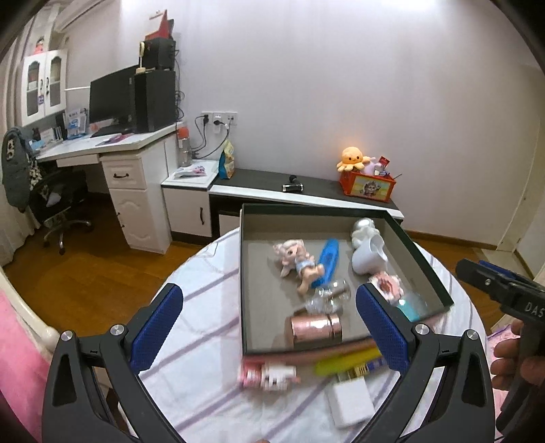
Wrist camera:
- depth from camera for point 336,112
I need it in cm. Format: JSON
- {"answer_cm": 113.1}
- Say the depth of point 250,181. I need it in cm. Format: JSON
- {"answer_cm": 124.5}
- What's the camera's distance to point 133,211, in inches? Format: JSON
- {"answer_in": 40.6}
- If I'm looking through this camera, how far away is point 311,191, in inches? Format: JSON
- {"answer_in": 47.7}
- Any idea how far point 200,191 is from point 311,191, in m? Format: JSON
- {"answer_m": 0.635}
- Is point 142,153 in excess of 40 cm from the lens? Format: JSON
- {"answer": true}
